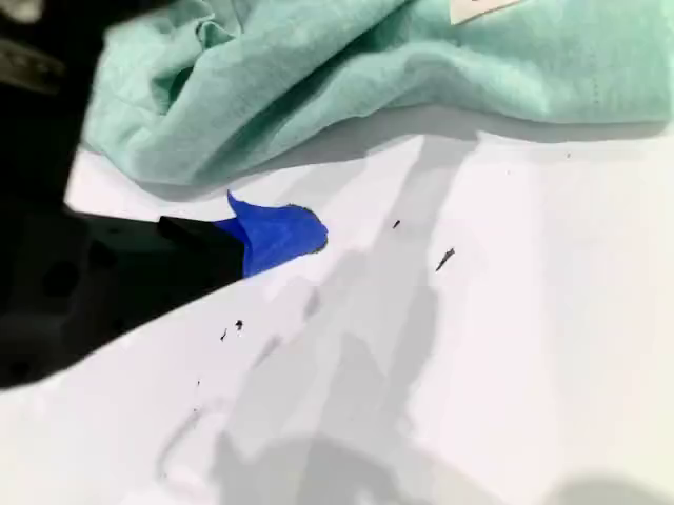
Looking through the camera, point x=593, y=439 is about 13 cm away.
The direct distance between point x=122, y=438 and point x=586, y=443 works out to 16 cm.
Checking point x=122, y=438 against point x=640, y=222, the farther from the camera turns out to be point x=122, y=438.
